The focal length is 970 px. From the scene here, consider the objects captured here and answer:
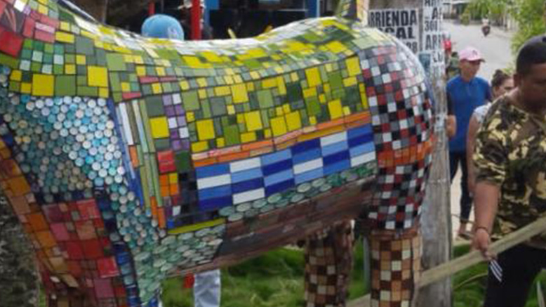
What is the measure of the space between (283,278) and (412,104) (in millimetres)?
3219

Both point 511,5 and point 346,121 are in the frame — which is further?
point 511,5

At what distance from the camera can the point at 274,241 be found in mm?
3263

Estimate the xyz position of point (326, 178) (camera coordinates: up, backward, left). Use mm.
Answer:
(-80, -3176, -176)

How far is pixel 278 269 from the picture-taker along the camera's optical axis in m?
6.57

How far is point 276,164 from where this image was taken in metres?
3.01

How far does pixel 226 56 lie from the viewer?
10.0 feet

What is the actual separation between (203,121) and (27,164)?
0.52 m

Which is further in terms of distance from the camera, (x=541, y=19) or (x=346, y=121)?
(x=541, y=19)

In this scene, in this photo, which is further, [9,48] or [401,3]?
[401,3]

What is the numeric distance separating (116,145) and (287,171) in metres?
0.59

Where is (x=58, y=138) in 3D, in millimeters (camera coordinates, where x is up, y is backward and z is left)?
(41, -2626, 573)

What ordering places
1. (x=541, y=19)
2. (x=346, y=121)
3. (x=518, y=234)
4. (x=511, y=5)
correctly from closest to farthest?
(x=346, y=121) < (x=518, y=234) < (x=541, y=19) < (x=511, y=5)

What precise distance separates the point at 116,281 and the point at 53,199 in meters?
0.29

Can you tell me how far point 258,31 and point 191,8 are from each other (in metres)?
11.1

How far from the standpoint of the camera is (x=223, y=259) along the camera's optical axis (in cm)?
314

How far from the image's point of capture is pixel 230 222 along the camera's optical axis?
2.97m

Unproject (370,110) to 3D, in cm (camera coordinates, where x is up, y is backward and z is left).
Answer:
(14, -328, -33)

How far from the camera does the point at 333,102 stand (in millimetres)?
3184

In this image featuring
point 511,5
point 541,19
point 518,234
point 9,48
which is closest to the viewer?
point 9,48

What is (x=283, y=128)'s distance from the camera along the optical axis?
3.04 metres

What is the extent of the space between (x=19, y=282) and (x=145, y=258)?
4.37 ft

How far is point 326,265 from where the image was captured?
3913mm
